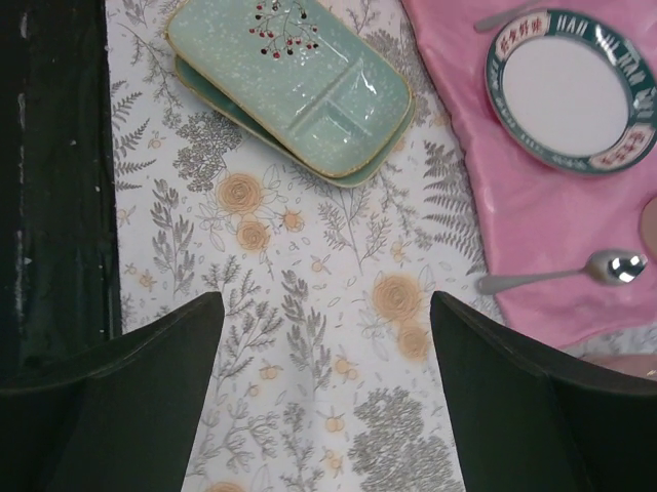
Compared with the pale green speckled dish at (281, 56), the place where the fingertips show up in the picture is lower.
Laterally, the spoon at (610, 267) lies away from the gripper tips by 266 millimeters to the right.
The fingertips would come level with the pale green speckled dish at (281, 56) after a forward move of 304 millimeters.
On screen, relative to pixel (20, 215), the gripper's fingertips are lower.
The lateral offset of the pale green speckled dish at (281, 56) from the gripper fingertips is 45 millimeters to the left.
